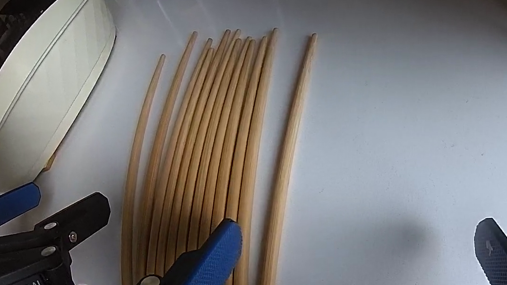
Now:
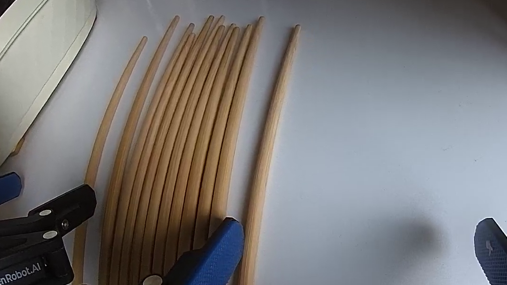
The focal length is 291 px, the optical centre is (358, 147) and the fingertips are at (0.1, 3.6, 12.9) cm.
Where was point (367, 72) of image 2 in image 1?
[380, 75]
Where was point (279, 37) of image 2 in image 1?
[296, 46]
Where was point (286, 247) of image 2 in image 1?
[306, 246]
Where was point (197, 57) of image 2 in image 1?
[217, 70]
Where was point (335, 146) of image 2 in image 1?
[350, 147]
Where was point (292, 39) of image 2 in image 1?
[309, 47]
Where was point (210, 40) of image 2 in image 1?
[228, 54]
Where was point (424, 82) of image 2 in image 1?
[432, 82]
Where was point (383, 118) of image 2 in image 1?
[395, 119]
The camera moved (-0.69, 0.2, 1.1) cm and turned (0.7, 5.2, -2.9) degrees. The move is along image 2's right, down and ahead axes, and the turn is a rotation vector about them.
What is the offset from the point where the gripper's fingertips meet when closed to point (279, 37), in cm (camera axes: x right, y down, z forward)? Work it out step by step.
Match in image 1: (296, 46)
Lens distortion: too large to triangulate
Estimated depth ~ 18.3 cm
Right of the camera ~ -5.4 cm
Down from the camera ~ -7.5 cm
From the fingertips = (right, down, depth) - fingertips = (-5.4, -7.5, 18.3) - (0.1, 3.6, 12.9) = (-5.5, -11.1, 5.4) cm
If I closed now, would that point be between the fingertips? no
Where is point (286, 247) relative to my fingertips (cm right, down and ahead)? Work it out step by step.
Match in image 1: (306, 246)
Lens distortion: too large to triangulate
Estimated depth ~ 11.8 cm
Right of the camera ~ -3.1 cm
Down from the camera ~ 4.3 cm
From the fingertips = (right, down, depth) - fingertips = (-3.1, 4.3, 11.8) - (0.1, 3.6, 12.9) = (-3.2, 0.7, -1.1) cm
If I closed now, would that point be between the fingertips? maybe
